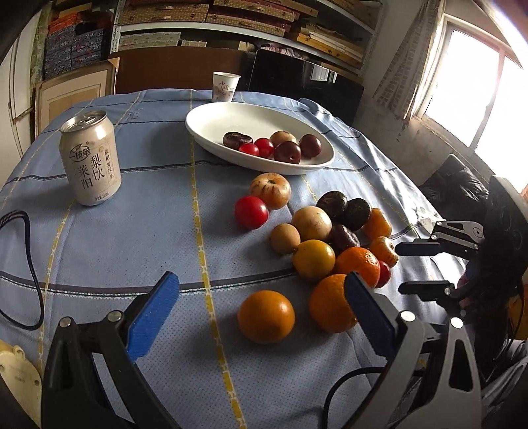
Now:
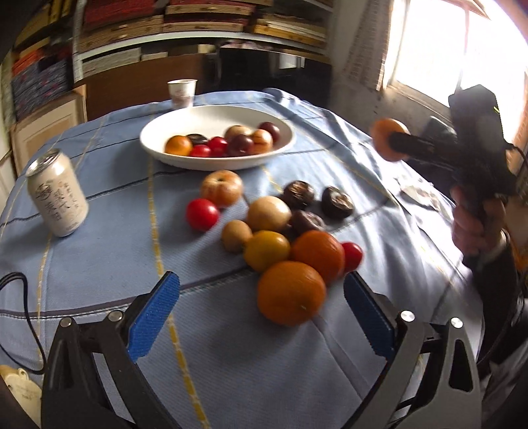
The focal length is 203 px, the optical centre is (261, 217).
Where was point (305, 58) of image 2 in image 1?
[338, 74]
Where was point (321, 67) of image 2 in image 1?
[353, 86]
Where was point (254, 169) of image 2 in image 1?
[296, 177]
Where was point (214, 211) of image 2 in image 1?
[265, 211]
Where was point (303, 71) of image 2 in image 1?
[333, 86]
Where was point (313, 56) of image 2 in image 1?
[347, 74]
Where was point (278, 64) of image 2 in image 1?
[311, 75]
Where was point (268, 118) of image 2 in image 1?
[310, 131]
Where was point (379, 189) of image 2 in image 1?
[401, 217]
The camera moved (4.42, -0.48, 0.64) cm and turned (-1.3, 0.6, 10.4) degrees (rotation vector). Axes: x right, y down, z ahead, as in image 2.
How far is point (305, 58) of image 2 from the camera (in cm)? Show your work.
Match in image 1: (338, 74)
Lens distortion: too large to triangulate
Depth ≈ 115.2 cm
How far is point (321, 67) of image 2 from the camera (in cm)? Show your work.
Match in image 1: (353, 86)
Lens distortion: too large to triangulate
Depth ≈ 124.3 cm
